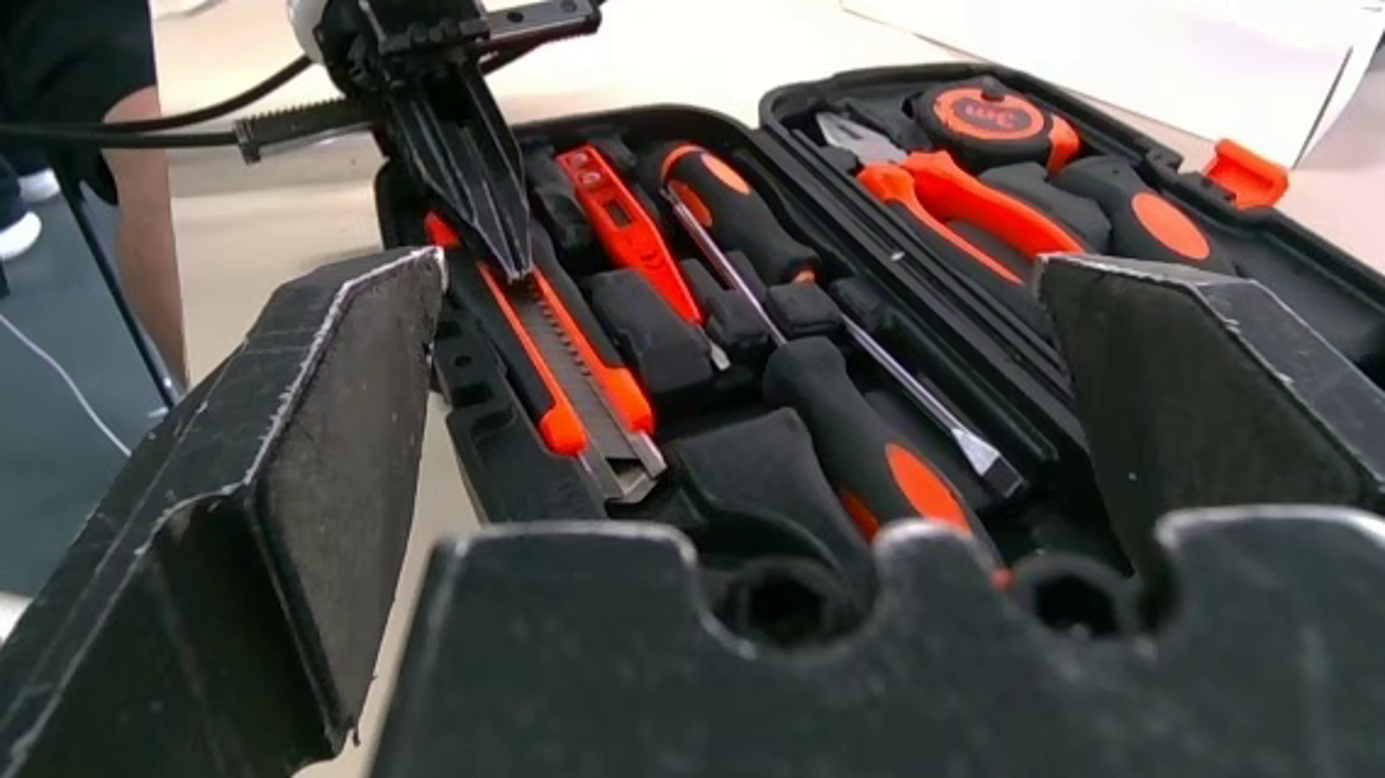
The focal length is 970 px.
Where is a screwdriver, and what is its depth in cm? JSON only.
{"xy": [881, 481], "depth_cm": 22.7}
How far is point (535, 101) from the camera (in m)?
0.444
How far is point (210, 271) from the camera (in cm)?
31.6
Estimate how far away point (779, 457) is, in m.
0.234
